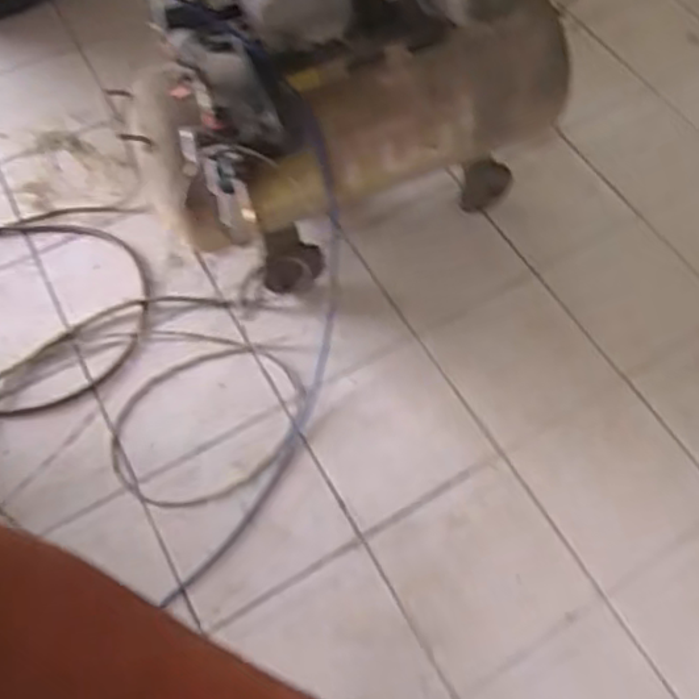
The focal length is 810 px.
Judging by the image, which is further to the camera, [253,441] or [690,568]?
[253,441]

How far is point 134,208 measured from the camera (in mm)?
1778

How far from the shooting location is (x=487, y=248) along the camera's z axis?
5.501 ft

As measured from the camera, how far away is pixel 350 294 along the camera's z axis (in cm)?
164.7

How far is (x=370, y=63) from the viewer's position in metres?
1.36

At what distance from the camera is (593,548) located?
141.9 centimetres

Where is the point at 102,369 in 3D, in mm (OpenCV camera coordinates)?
(-473, 31, 1625)

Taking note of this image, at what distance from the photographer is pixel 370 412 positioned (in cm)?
154.6

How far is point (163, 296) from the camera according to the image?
5.430ft

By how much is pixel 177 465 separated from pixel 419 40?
87.2 centimetres

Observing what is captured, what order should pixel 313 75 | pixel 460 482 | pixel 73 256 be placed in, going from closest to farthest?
1. pixel 313 75
2. pixel 460 482
3. pixel 73 256

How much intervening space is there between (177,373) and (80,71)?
0.87 metres

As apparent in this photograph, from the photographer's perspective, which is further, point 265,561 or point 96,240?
point 96,240

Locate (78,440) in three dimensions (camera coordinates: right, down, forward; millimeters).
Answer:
(-485, 157, 1536)

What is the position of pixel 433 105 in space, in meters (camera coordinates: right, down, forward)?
(0.151, -0.437, 1.402)

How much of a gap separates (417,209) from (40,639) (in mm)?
1381

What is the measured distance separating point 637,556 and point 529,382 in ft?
1.18

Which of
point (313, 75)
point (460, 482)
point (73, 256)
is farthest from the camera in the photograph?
point (73, 256)

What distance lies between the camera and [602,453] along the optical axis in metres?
1.47

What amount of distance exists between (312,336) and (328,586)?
46.9 cm

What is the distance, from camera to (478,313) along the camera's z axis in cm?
161.4

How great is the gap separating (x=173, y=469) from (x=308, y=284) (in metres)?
0.44

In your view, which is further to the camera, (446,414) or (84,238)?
(84,238)
